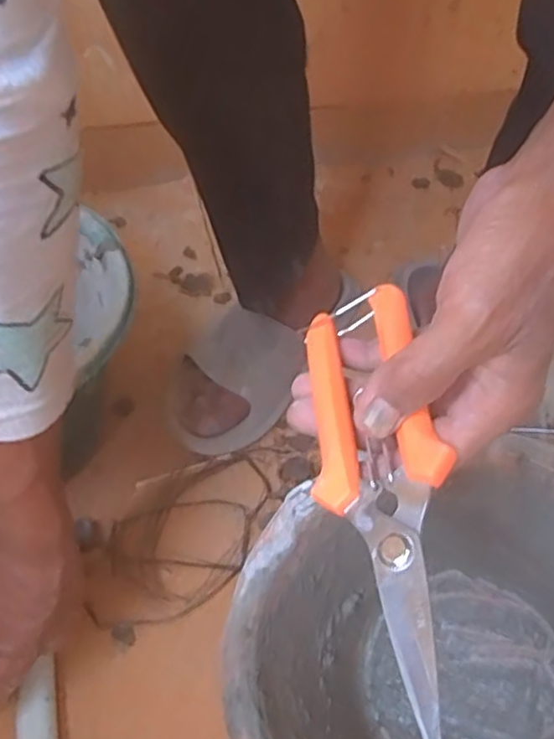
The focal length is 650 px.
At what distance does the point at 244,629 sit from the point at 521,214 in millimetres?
272

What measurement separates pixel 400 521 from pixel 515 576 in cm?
27.4

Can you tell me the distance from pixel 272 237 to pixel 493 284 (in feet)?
1.041

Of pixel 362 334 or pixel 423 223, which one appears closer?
pixel 362 334

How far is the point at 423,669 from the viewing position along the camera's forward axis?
21.3 cm

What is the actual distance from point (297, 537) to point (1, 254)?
0.228 meters

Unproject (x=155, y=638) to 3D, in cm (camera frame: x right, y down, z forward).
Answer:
(-9.3, 21.1, 51.6)

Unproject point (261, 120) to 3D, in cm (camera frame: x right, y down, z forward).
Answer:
(-0.9, -17.5, 46.0)

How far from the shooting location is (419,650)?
0.713ft

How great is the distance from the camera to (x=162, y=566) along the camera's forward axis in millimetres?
550

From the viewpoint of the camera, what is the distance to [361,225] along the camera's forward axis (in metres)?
0.832

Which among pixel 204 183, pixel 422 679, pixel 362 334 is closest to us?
pixel 422 679

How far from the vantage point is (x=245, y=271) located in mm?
523

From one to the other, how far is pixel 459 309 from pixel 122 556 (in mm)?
414

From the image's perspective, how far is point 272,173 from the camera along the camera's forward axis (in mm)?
494

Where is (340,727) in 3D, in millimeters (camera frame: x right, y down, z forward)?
(43, 233, 416)

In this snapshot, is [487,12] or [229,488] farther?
[487,12]

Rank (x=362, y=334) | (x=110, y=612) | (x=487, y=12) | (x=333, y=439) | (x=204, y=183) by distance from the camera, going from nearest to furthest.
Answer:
(x=333, y=439), (x=362, y=334), (x=204, y=183), (x=110, y=612), (x=487, y=12)

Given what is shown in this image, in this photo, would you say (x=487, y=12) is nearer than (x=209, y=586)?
No

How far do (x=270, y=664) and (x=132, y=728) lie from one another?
16.6 cm

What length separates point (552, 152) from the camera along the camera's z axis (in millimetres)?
234

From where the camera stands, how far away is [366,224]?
832mm

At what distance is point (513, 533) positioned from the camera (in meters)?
0.438
